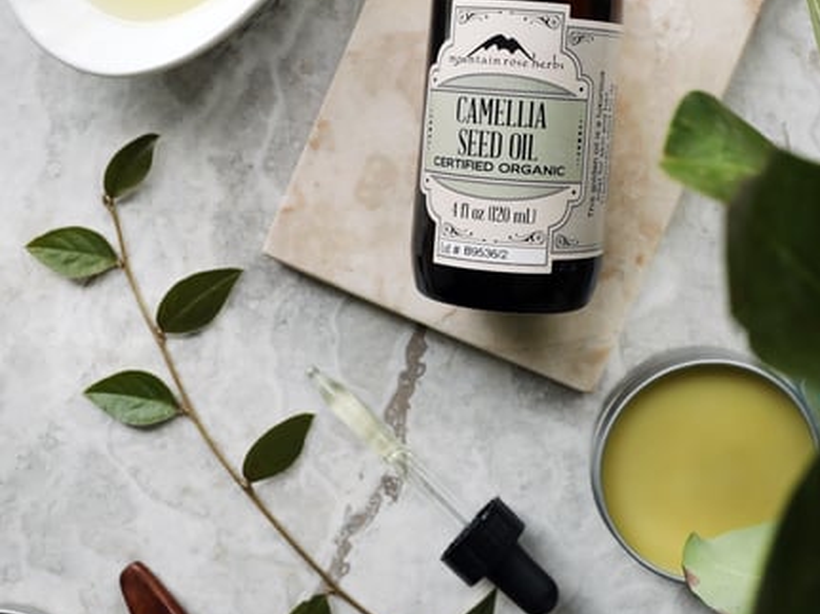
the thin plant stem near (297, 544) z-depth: 19.0 in
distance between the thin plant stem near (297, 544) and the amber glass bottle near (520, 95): 5.7 in
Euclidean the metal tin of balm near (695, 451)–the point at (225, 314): 5.2 in
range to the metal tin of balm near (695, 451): 18.2 in
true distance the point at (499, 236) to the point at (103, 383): 4.9 in
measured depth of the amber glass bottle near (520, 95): 17.0 in
